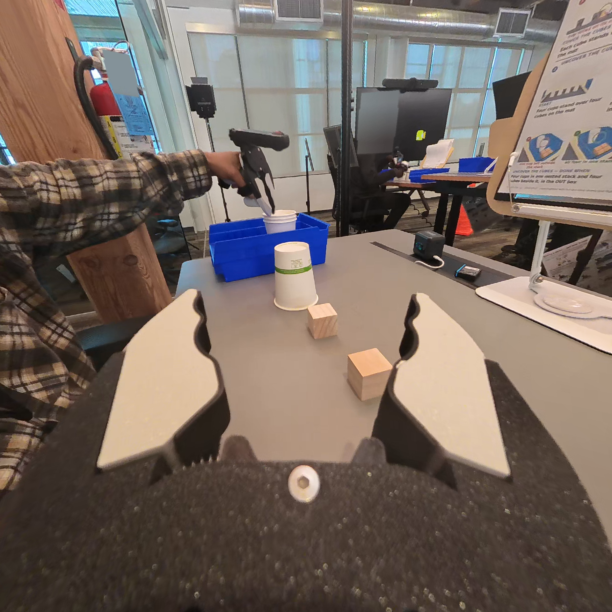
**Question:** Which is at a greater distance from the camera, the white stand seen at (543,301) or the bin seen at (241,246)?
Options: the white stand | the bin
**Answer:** the bin

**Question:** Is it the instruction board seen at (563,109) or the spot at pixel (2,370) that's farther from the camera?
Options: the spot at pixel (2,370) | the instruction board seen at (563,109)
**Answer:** the instruction board seen at (563,109)

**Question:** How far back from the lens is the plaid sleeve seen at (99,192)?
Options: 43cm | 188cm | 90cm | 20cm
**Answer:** 43cm

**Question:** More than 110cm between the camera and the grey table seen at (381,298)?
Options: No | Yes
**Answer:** No

